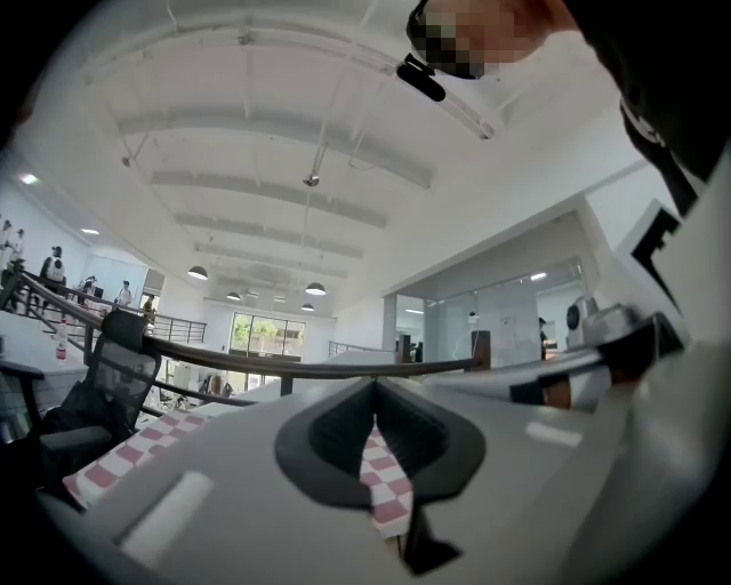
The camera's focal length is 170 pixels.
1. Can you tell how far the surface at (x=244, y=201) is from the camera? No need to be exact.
295 cm.
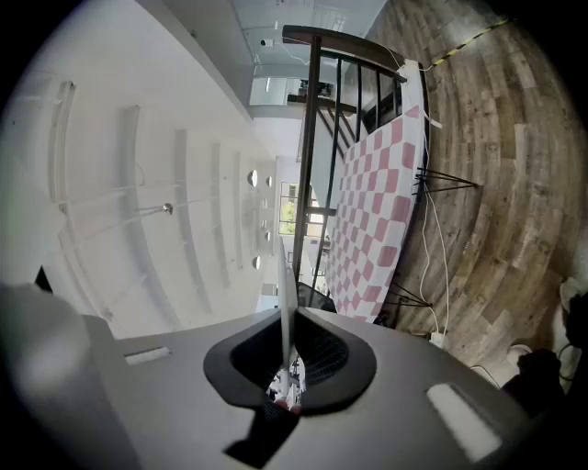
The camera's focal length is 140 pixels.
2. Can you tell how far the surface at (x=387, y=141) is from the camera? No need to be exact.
40 cm.
